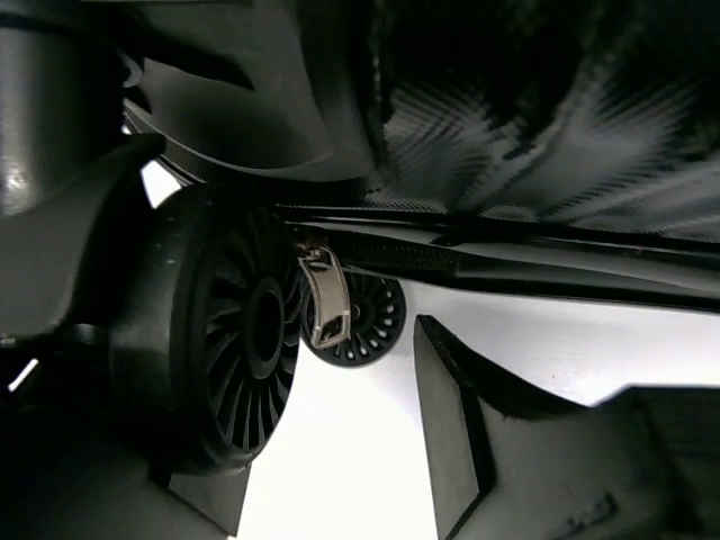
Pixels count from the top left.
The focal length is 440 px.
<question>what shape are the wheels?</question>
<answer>they're round, like discs.</answer>
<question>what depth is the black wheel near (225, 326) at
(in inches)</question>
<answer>3.1</answer>
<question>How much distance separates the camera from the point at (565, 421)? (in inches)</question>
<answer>1.5</answer>
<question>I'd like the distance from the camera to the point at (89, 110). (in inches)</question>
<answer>2.6</answer>
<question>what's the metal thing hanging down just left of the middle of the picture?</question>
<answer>it's a zipper pull.</answer>
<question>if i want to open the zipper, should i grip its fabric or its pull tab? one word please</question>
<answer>tab</answer>
